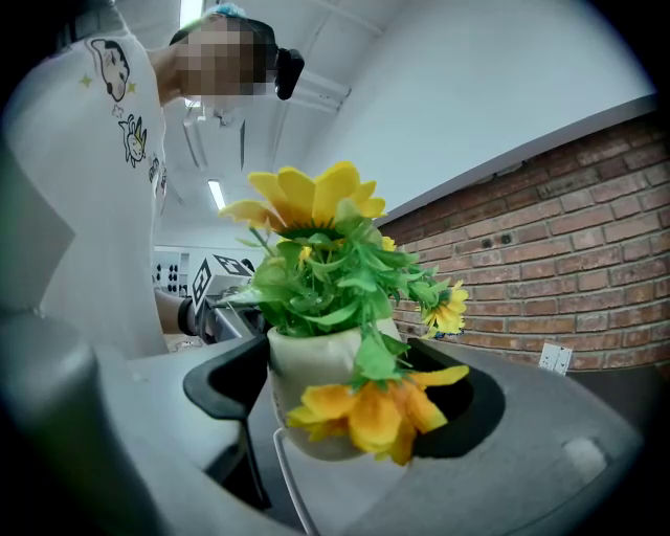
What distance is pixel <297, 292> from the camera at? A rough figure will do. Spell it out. ten centimetres
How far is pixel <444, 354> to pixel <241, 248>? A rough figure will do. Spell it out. four hundred twenty-five centimetres
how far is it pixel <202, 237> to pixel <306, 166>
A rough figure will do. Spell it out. three hundred nineteen centimetres
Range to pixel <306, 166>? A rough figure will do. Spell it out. one hundred ninety-five centimetres
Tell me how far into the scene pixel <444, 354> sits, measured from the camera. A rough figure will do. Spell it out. seven centimetres
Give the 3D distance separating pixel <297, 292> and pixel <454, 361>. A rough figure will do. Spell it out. ten centimetres
